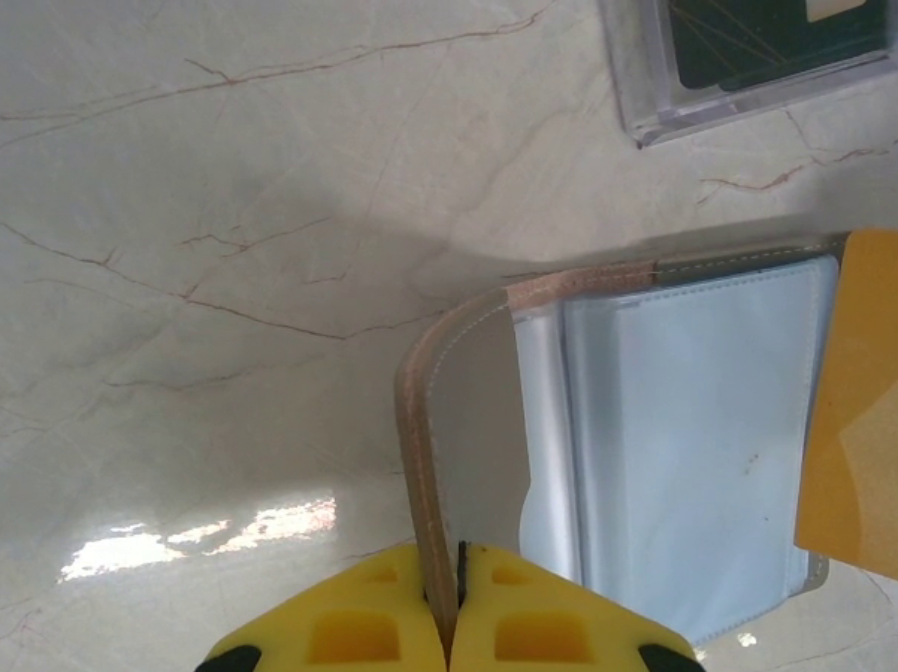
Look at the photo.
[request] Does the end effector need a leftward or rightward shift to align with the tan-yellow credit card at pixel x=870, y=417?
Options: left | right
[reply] right
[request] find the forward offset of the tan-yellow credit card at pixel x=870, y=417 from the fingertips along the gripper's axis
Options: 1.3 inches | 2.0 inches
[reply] 2.0 inches
